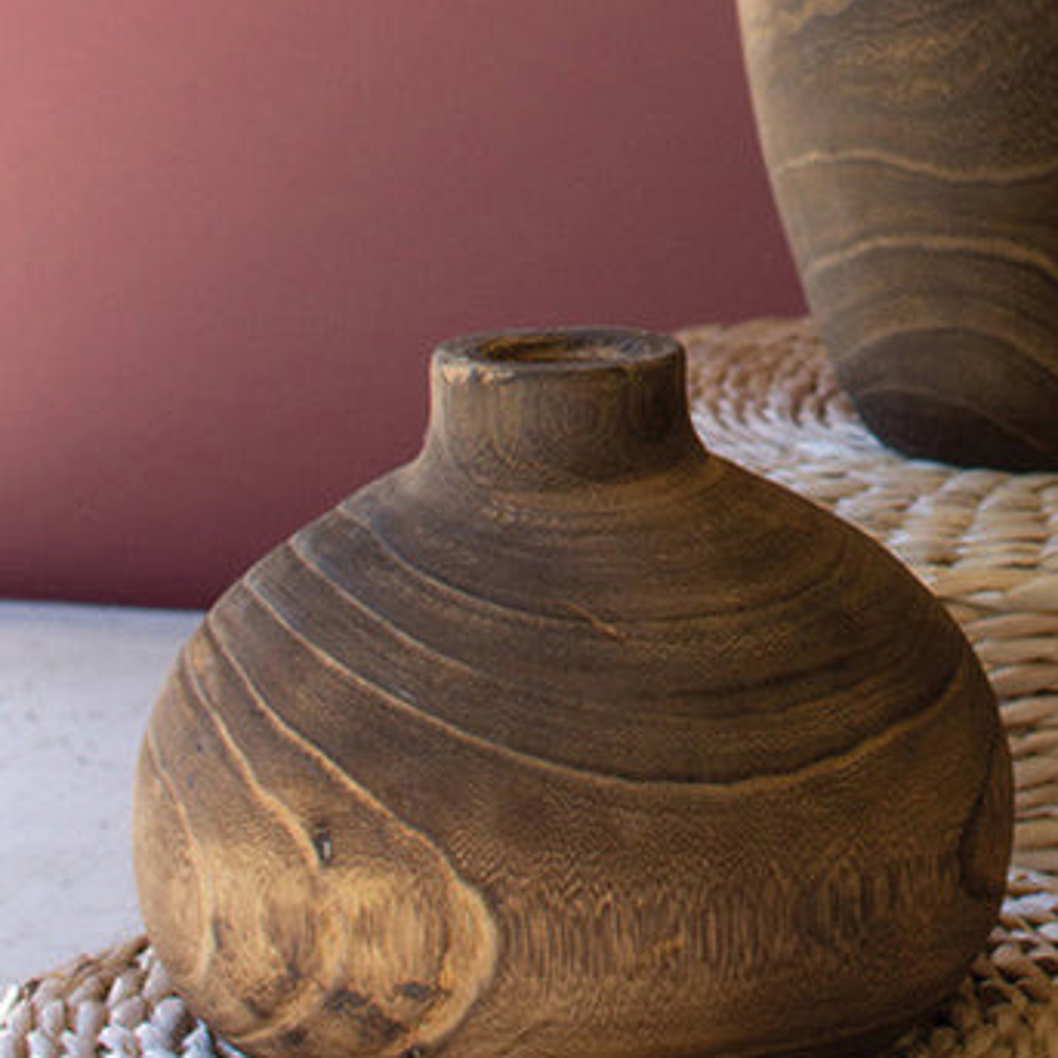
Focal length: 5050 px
[INFO] 3D dist the spot at x=1037, y=266 to the vase neck at x=556, y=408 (m): 0.30
[INFO] farther of the spot at x=491, y=180 and the vase neck at x=556, y=408: spot at x=491, y=180
[INFO] the spot at x=1037, y=266 camera range (m): 1.37
[INFO] range to the spot at x=556, y=50 (m): 1.68
[INFO] the spot at x=933, y=390 z distance from camera (m): 1.40
[INFO] est. distance the spot at x=556, y=50 to the spot at x=491, y=180 (m): 0.05
